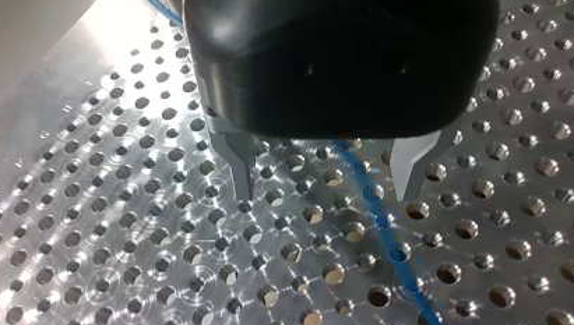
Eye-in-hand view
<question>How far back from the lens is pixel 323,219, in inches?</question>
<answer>7.3 in.</answer>
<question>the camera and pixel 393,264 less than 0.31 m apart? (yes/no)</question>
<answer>Yes.</answer>
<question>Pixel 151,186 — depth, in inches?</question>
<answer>8.4 in.</answer>
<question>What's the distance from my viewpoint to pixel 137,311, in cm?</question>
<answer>18.3 cm.</answer>
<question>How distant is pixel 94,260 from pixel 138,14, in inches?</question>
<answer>6.5 in.</answer>
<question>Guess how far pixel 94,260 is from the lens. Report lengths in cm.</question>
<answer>20.0 cm.</answer>
